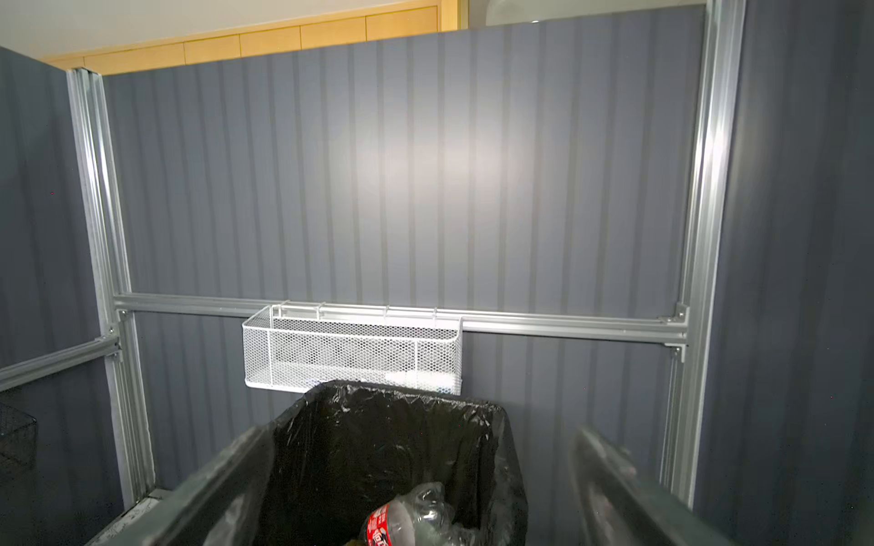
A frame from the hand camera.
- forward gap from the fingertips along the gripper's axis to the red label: 14.1 cm
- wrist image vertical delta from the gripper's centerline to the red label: 34.6 cm down
